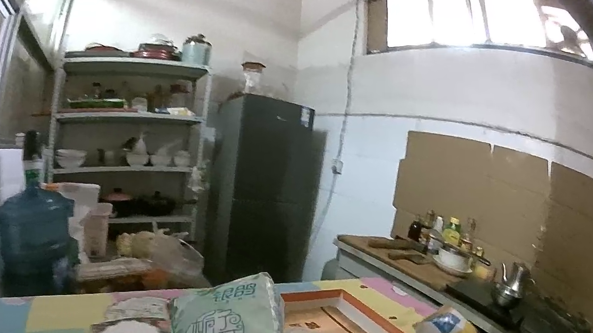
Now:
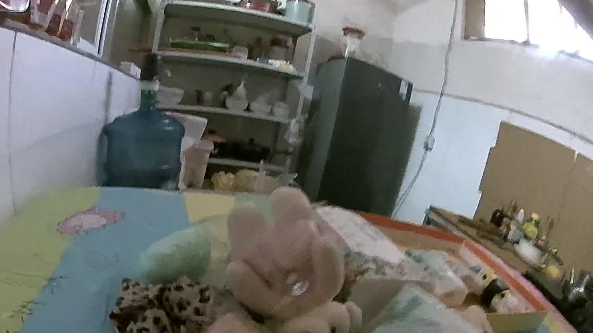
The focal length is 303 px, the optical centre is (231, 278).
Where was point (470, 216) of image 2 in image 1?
[387, 234]
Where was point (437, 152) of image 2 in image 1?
[346, 175]
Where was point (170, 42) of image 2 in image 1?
[69, 103]
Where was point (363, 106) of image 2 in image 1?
[265, 143]
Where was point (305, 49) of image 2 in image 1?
[203, 92]
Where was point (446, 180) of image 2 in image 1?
[358, 201]
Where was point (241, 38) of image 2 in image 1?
[141, 88]
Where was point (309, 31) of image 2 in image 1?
[205, 73]
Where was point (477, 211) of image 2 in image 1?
[393, 227]
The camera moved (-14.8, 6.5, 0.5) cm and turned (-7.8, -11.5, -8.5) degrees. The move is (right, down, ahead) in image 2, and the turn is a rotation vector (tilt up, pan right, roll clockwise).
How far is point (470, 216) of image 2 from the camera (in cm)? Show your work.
In image 1: (387, 234)
Lens distortion: too large to triangulate
Depth by eye: about 139.3 cm
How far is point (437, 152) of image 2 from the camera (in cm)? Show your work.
In image 1: (346, 175)
Lens distortion: too large to triangulate
Depth by eye: about 160.5 cm
